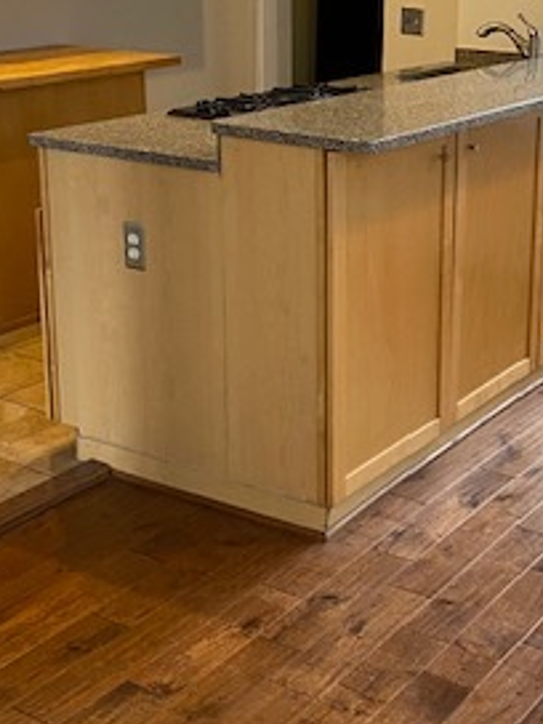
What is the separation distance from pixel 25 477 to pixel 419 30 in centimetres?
281

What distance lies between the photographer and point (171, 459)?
3.45 meters

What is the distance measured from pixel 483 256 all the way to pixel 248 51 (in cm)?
267

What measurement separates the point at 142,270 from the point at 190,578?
0.81 meters

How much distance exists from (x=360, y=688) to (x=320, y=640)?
7.5 inches

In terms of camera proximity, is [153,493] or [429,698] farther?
[153,493]

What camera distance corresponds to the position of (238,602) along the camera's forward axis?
2.93 m

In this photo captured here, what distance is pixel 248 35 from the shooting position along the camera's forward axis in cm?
581

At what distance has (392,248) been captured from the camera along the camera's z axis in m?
3.13

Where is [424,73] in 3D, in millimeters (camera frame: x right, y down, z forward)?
(536, -1018, 4319)

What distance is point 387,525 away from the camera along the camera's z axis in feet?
10.7

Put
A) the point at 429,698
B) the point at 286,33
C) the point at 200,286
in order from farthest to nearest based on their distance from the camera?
the point at 286,33 → the point at 200,286 → the point at 429,698

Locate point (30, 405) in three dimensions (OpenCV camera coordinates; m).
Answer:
(-0.72, 0.12, 3.92)

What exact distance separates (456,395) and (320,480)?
635 millimetres

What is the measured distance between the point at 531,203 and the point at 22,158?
70.7 inches

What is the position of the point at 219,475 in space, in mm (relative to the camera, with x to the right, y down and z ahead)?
(-131, 292, 3367)

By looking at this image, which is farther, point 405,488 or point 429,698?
point 405,488

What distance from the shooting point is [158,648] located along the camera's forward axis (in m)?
2.77

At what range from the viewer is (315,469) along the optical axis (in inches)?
124

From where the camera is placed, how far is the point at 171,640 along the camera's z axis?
2798mm

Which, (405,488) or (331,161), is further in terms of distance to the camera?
(405,488)

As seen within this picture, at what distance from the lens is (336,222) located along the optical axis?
115 inches

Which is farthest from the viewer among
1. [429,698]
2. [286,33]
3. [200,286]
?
[286,33]
